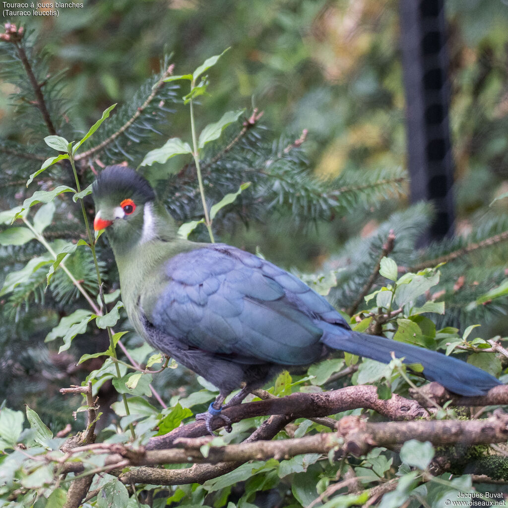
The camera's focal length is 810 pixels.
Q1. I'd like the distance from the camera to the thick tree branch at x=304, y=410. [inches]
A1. Depth: 28.2 in.

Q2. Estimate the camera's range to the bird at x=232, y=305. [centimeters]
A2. Around 78.2 cm.

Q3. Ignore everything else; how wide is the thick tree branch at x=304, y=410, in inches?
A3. Roughly 0.8 in.

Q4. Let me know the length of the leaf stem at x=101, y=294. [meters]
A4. Estimated 0.260 m.

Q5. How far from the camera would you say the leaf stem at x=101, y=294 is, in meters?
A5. I'd estimate 0.727 m.

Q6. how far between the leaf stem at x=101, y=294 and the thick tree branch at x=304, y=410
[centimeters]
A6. It's about 20.7 cm.

